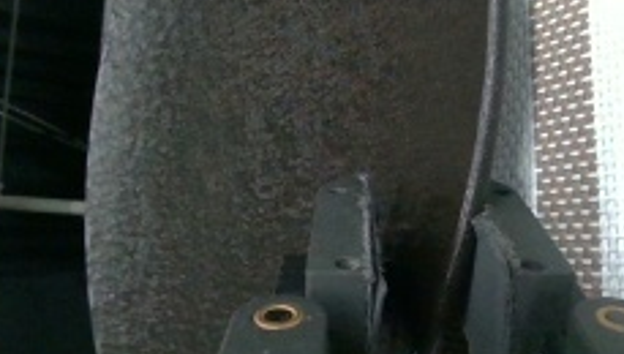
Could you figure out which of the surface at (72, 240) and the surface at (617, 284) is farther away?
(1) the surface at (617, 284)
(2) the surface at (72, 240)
2
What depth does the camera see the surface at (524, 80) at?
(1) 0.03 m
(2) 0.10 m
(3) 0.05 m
2
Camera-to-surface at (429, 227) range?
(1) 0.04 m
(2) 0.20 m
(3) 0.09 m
3
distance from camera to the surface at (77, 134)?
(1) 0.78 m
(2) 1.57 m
2
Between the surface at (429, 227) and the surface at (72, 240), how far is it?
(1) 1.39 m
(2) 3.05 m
1
